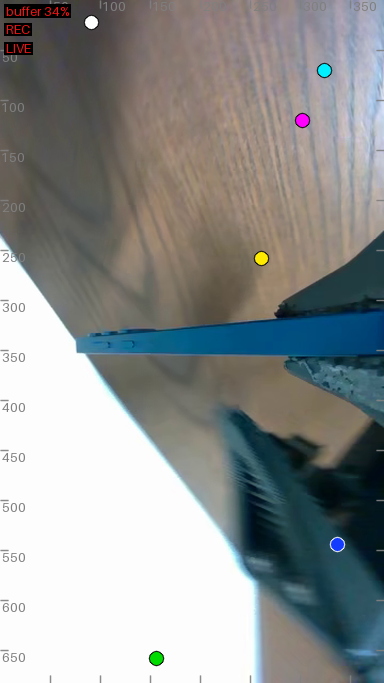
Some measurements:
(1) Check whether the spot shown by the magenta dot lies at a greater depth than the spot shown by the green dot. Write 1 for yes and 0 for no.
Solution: 0
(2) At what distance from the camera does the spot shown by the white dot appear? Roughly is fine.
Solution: approx. 234 mm
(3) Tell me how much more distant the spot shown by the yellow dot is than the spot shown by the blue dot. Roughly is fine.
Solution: approx. 204 mm
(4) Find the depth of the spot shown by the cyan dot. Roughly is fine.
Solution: approx. 232 mm
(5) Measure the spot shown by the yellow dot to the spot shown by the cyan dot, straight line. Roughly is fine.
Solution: approx. 138 mm
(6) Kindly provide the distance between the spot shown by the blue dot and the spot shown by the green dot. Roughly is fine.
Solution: approx. 435 mm
